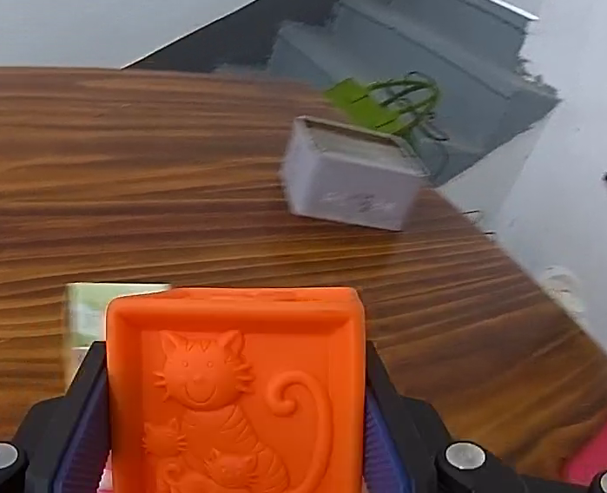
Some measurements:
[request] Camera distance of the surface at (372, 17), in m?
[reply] 1.745m.
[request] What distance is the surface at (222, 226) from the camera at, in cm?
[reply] About 41.0cm from the camera.
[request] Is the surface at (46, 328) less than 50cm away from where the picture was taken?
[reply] yes
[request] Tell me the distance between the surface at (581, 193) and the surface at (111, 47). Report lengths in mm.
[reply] 1553mm
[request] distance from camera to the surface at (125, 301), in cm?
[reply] The surface at (125, 301) sits about 9.6cm away.
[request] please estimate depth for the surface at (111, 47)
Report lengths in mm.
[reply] 1662mm.
